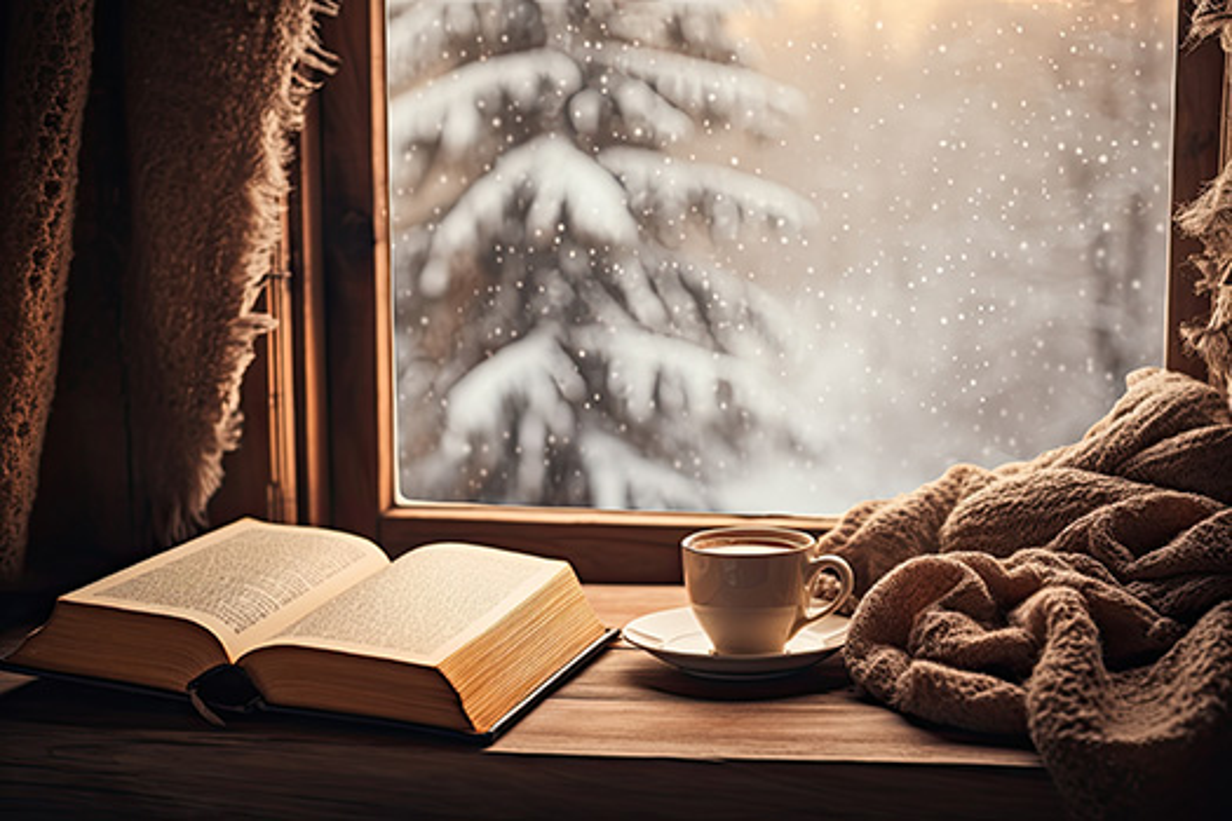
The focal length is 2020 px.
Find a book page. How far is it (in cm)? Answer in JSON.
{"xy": [242, 578], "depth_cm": 132.2}
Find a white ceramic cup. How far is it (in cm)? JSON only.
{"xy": [759, 585], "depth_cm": 125.3}
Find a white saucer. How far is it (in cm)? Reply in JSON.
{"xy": [709, 665], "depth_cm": 126.5}
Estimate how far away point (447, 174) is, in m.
1.570
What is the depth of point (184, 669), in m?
1.247
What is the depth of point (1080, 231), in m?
1.484
